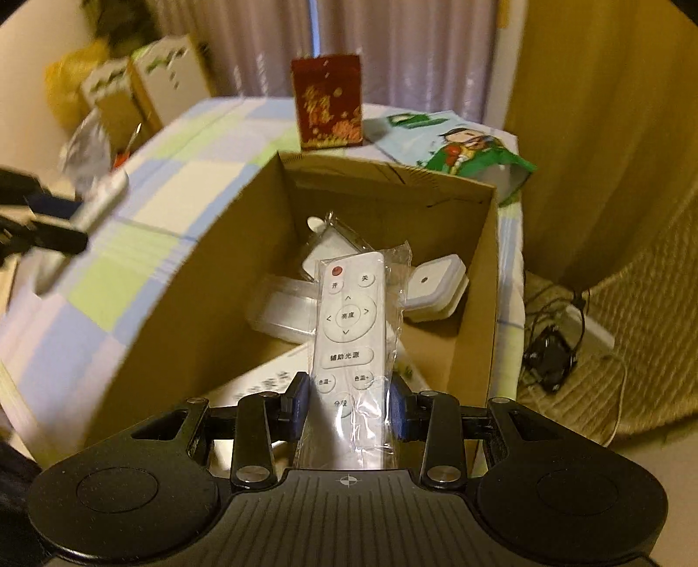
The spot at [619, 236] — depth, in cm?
Estimated at 61.2 cm.
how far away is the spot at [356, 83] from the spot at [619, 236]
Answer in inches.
It comes to 28.8 in.
